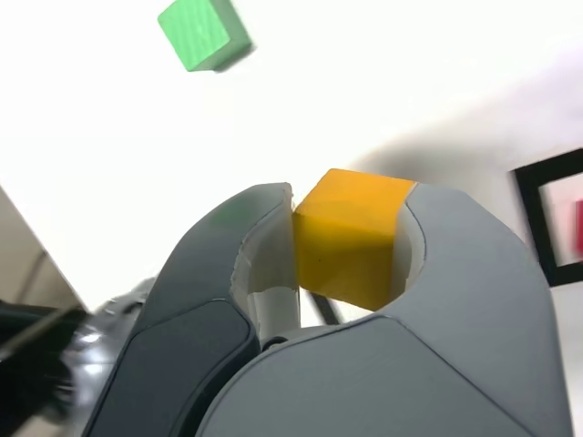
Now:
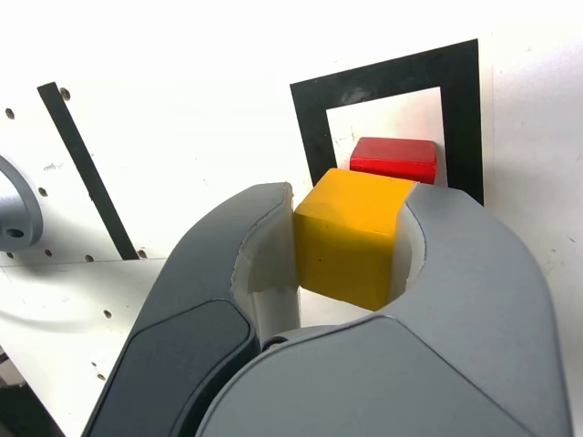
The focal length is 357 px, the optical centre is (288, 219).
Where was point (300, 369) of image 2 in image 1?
on the gripper
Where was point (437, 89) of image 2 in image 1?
out of view
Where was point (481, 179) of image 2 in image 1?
out of view
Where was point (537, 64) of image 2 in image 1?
out of view
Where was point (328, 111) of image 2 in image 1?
[542, 187]
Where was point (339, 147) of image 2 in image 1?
[552, 212]
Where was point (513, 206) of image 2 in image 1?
out of view
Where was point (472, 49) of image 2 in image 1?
out of view
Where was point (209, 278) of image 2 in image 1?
on the gripper
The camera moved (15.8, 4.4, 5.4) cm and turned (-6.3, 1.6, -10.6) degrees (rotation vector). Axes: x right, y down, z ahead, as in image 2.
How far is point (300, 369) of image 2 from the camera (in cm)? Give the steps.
Match in image 1: it moves with the camera, so can't triangulate
Estimated depth ≈ 5.7 cm
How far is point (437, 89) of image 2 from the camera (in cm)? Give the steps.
Match in image 1: out of view, so can't triangulate
Estimated depth ≈ 18.4 cm
